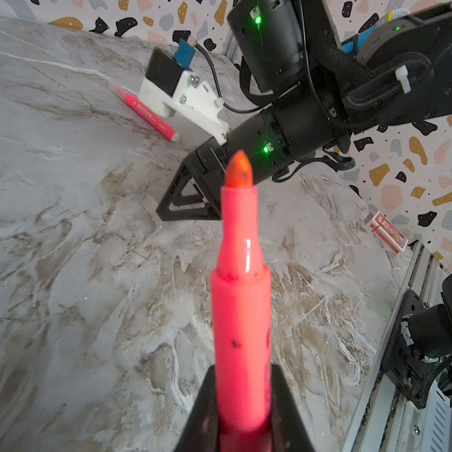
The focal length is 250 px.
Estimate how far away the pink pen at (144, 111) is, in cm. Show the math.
Actual size ≈ 14.7 cm
Edge pixels: (109, 82), (178, 140)
Apparent size = √((178 - 109)² + (140 - 82)²) = 90 px
Depth = focal length × actual size / apparent size = 250 × 14.7 / 90 = 40.8 cm
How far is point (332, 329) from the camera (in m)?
0.350
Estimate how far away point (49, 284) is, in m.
0.223
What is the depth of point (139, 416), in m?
0.203
